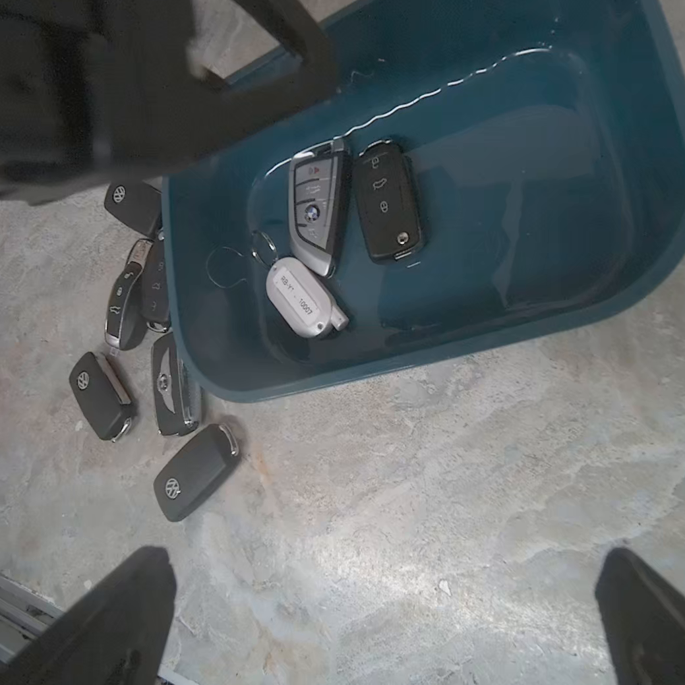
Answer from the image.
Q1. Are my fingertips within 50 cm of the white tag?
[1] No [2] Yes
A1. 2

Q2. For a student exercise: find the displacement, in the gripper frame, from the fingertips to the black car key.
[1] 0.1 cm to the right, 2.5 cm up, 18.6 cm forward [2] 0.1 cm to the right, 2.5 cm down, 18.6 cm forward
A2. 1

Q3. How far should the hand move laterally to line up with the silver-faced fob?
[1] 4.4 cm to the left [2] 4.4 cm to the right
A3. 1

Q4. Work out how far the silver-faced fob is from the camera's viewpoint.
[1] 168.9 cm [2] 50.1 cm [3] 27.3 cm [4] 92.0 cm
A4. 3

